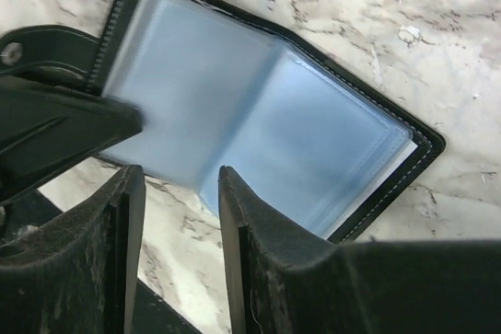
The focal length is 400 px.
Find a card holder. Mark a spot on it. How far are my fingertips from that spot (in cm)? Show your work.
Where the fingertips would meet: at (179, 174), depth ~ 14.9 cm
Card holder: at (247, 100), depth ~ 18.6 cm
Ahead = object depth - fingertip depth = 18.6 - 14.9 = 3.7 cm
Right of the fingertips ~ 3.0 cm
Down from the fingertips ~ -3.0 cm
Total distance = sqrt(ahead**2 + right**2 + down**2) = sqrt(3.7**2 + 3.0**2 + (-3.0)**2) = 5.6 cm
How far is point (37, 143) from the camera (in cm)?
18.4
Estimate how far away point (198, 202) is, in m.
0.24
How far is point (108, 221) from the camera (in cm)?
9.3
